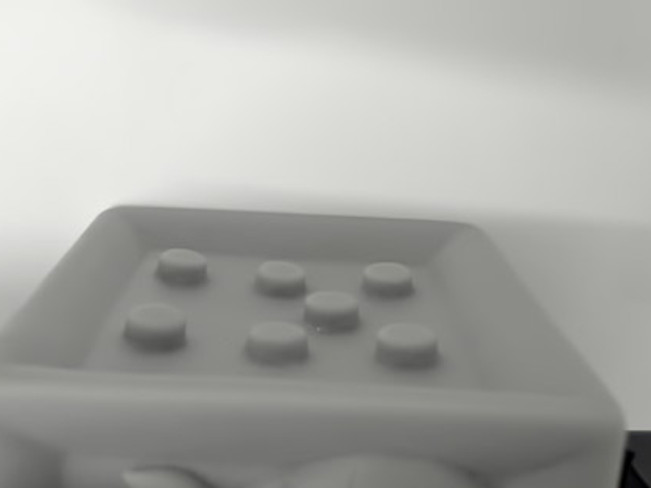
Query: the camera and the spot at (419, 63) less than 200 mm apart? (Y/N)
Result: Y
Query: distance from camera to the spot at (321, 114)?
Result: 108 mm
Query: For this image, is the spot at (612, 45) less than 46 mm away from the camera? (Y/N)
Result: N
